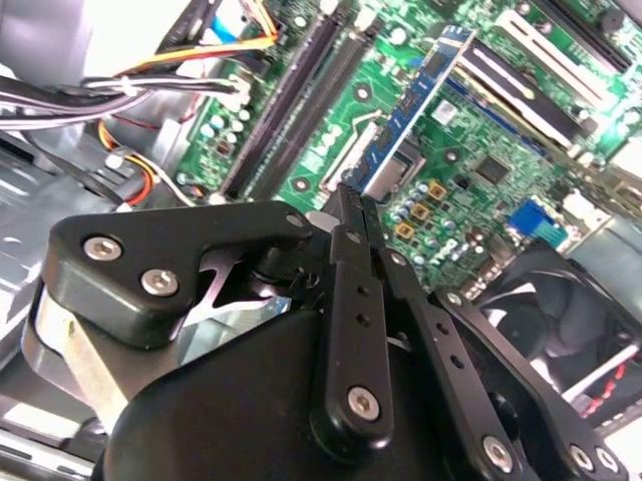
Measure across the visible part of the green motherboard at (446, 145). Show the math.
True size ≈ 29.4 cm
Edges: (191, 145), (625, 145)
Size in pixels = 625 - 191 = 434 px
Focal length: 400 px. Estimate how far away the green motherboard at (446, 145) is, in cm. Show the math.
Depth = focal length · true size / size in pixels = 400 · 29.4 / 434 = 27.1 cm
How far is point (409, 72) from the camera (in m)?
0.248
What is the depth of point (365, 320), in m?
0.087
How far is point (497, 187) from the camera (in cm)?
28.2
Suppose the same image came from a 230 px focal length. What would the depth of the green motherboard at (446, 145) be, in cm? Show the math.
Depth = focal length · true size / size in pixels = 230 · 29.4 / 434 = 15.6 cm
